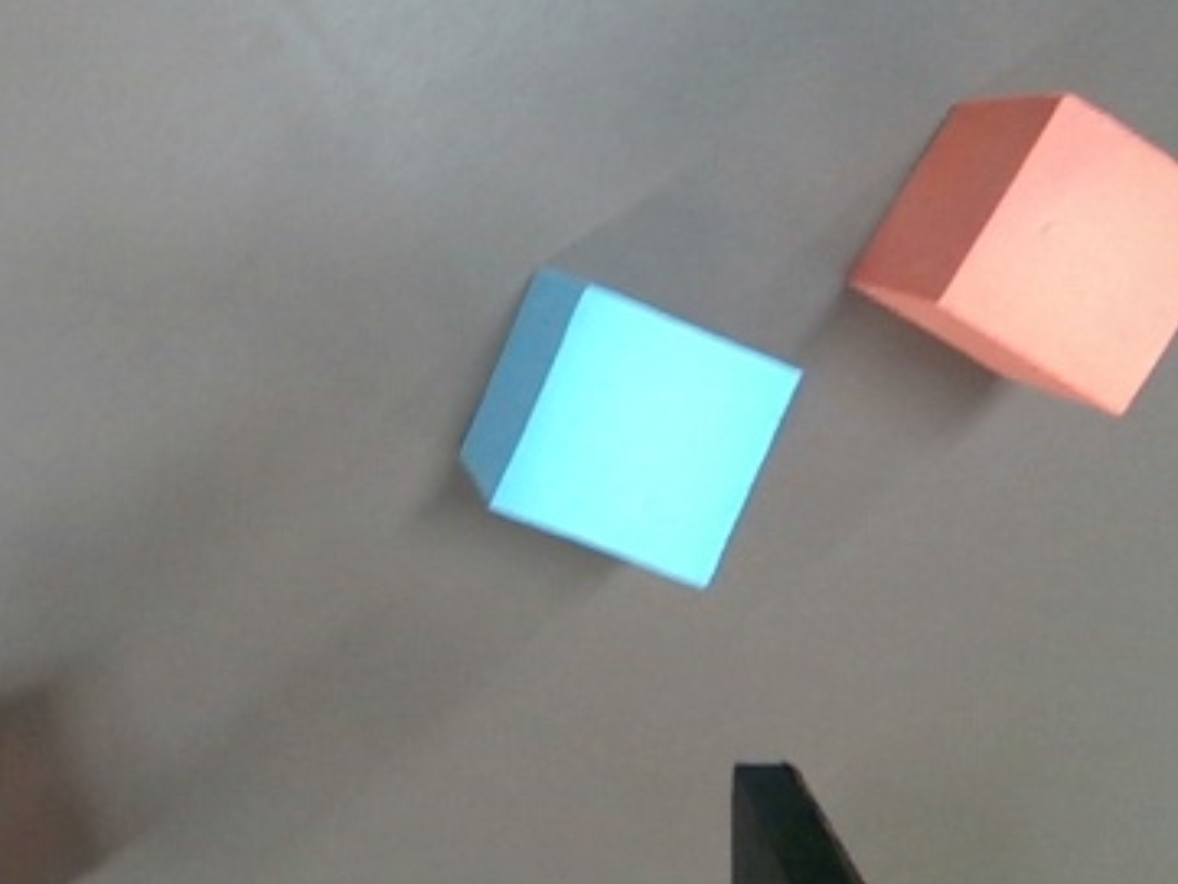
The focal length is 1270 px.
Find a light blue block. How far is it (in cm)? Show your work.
Position in the image: (621, 432)
Edge pixels: (494, 376), (750, 483)
Apparent size = sqrt((750 - 494)^2 + (483 - 376)^2) = 277 px
Real size ≈ 7.4 cm
Distance = focal length * real size / apparent size = 1270 * 7.4 / 277 = 33.9 cm
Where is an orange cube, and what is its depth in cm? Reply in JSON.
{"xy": [1049, 243], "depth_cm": 31.6}
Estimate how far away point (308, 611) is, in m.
0.37
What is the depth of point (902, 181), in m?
0.37
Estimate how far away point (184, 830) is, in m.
0.38
